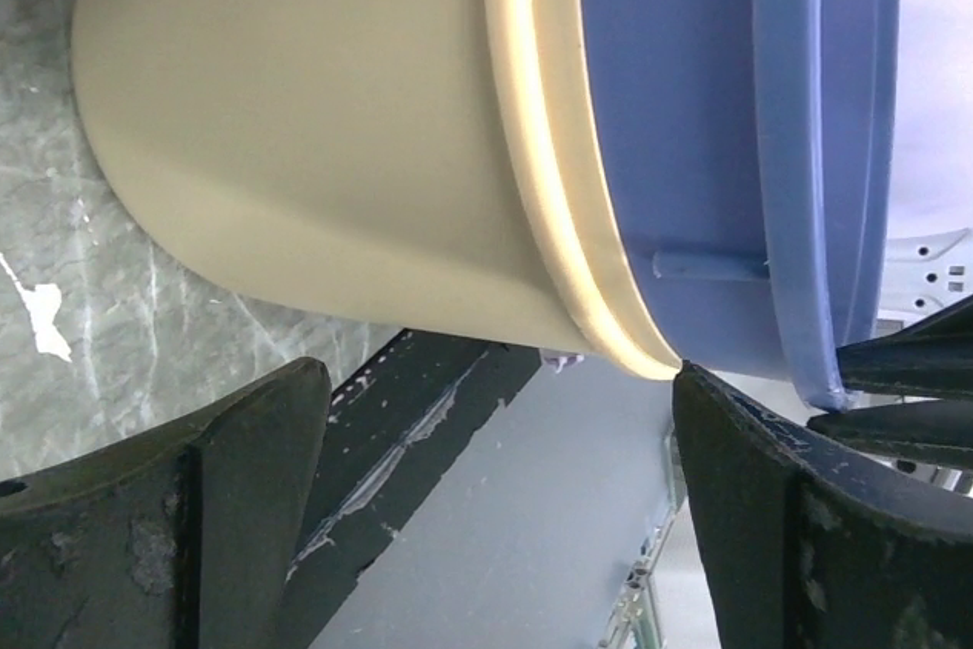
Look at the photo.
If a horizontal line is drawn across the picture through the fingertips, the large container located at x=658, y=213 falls above it.
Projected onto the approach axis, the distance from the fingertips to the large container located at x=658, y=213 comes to 2.5 centimeters.
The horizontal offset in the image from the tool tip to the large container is 3.5 centimeters to the right.
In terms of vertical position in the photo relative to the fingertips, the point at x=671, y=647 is further down.
